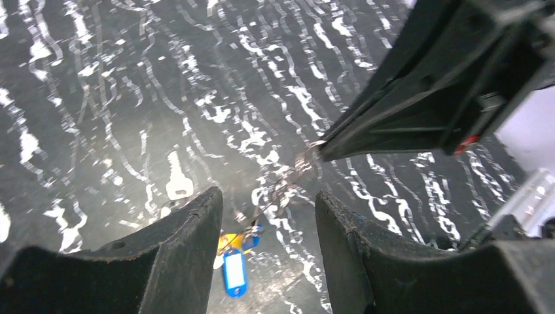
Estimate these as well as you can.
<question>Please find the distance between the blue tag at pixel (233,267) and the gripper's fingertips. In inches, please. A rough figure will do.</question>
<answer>~7in</answer>
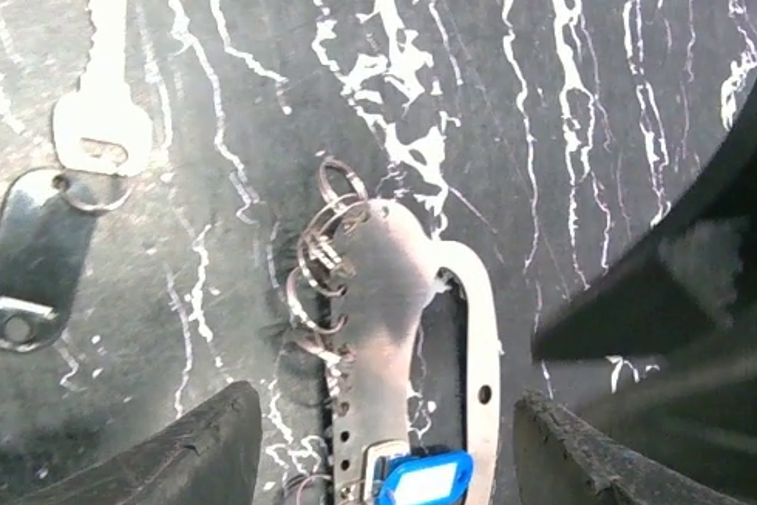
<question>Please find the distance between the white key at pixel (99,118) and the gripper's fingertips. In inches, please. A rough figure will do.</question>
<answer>~4in</answer>
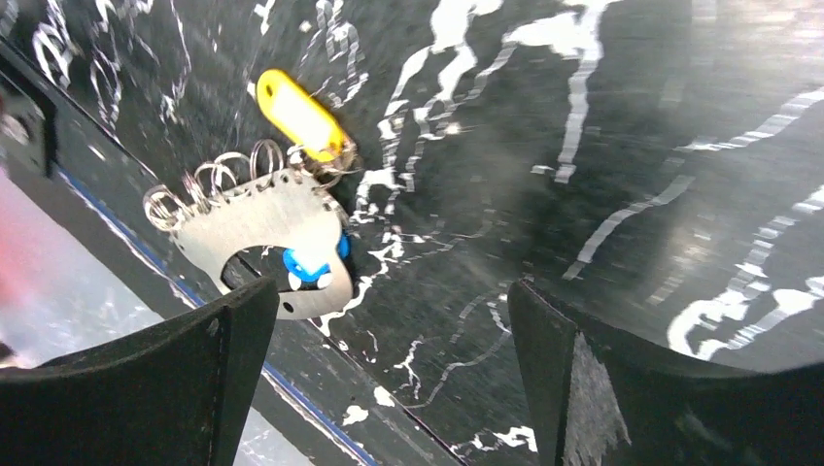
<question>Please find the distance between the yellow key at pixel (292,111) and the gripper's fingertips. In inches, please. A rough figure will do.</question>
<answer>~4in</answer>
